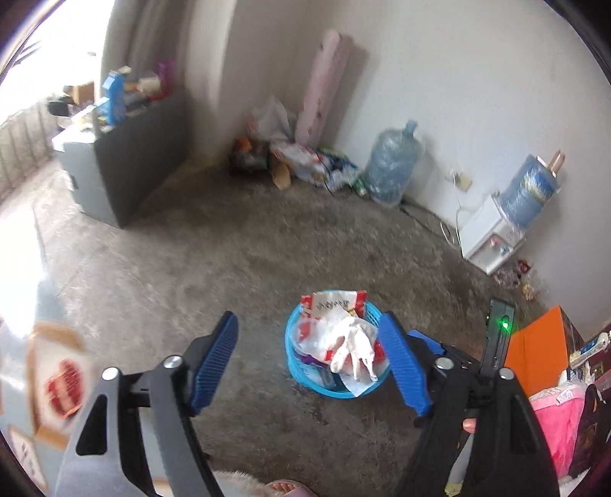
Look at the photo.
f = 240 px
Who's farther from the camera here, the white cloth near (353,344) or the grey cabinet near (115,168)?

grey cabinet

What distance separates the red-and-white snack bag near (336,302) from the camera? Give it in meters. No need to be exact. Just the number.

0.53

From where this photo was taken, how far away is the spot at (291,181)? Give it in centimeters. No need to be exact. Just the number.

113

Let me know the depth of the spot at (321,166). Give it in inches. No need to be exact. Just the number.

44

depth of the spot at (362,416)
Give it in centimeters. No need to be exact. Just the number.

56

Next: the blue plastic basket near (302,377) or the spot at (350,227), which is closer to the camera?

blue plastic basket near (302,377)

